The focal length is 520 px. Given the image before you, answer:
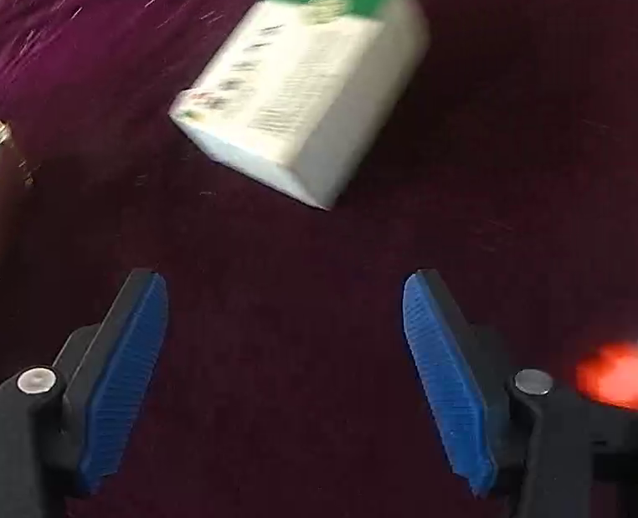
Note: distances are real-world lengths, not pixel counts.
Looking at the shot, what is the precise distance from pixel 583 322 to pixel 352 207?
0.103 m

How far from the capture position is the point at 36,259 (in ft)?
0.902

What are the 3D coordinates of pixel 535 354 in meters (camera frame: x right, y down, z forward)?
(0.074, 0.035, 0.164)

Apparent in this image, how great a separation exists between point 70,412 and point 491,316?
5.54 inches

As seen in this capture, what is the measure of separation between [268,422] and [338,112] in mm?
123

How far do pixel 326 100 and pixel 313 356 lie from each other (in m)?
0.097

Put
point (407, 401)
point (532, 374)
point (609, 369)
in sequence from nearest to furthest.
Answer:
point (532, 374) < point (609, 369) < point (407, 401)

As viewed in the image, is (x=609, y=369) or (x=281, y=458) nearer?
(x=609, y=369)

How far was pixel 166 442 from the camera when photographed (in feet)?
0.671

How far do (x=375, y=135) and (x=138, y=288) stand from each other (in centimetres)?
14.1

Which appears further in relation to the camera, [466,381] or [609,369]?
[609,369]

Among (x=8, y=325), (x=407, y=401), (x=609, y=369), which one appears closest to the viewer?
(x=609, y=369)

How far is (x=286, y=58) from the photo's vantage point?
200 mm

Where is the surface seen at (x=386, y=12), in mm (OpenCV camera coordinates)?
(28, -97, 188)

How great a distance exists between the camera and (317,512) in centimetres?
17.3

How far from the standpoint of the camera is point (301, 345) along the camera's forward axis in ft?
0.652

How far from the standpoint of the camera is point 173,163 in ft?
0.844

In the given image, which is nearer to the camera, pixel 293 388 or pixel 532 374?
pixel 532 374

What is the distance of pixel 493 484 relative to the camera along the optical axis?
6.9 centimetres

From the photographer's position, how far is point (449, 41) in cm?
21.8

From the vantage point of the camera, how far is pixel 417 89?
0.710 ft

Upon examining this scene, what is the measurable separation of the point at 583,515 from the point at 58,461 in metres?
0.073

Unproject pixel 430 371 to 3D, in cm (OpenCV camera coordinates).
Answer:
(2.2, 2.2, 9.7)
